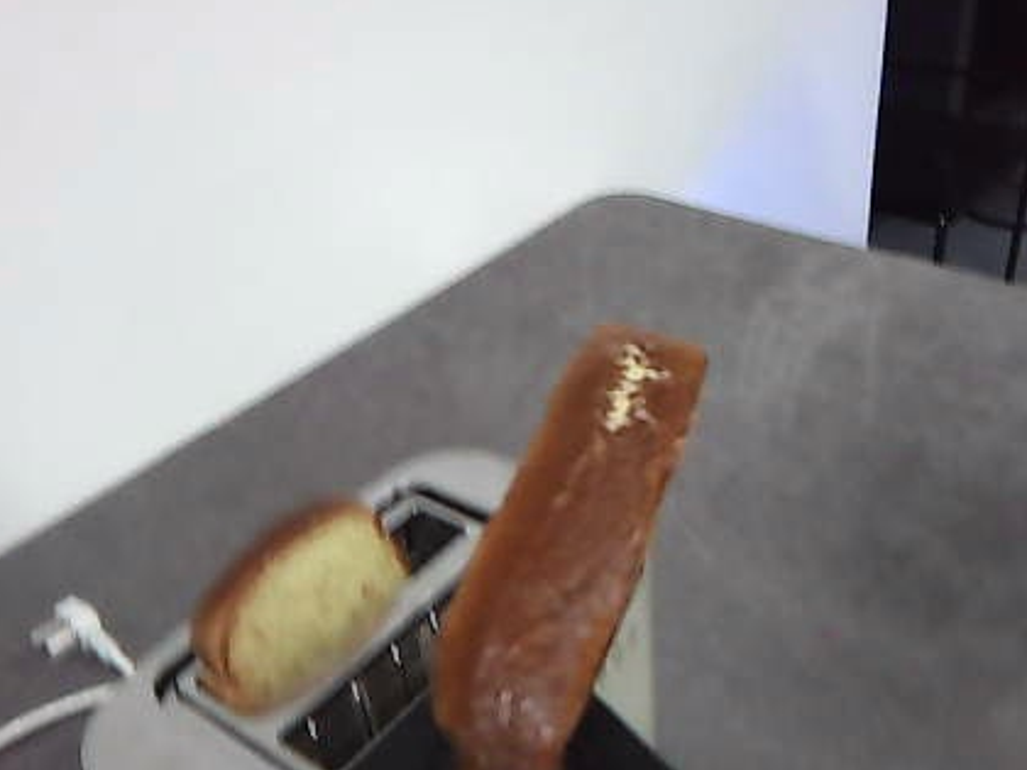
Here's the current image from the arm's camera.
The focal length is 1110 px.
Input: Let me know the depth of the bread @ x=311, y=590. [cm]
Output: 47.5
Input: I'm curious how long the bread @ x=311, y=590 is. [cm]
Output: 10.0
